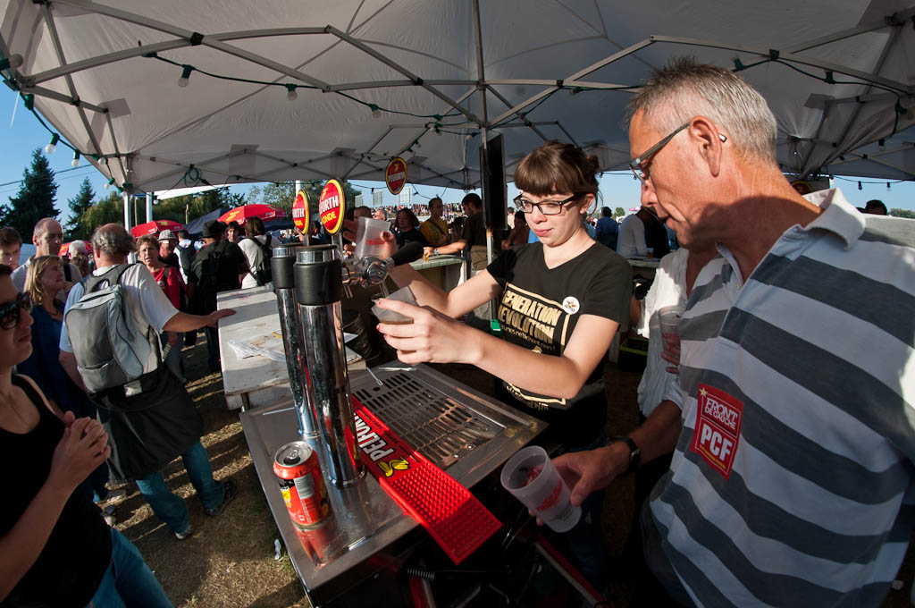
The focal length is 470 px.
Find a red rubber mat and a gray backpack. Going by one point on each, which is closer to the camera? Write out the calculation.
Red rubber mat: at (423, 489), depth ~ 75.3 cm
Gray backpack: at (107, 333), depth ~ 151.9 cm
Depths: 75.3 < 151.9
Answer: red rubber mat
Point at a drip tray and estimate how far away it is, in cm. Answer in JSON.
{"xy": [427, 416], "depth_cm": 97.1}
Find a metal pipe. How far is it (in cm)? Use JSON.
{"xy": [327, 361], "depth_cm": 70.9}
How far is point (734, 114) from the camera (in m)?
0.698
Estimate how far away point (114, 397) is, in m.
1.575
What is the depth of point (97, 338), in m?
1.503
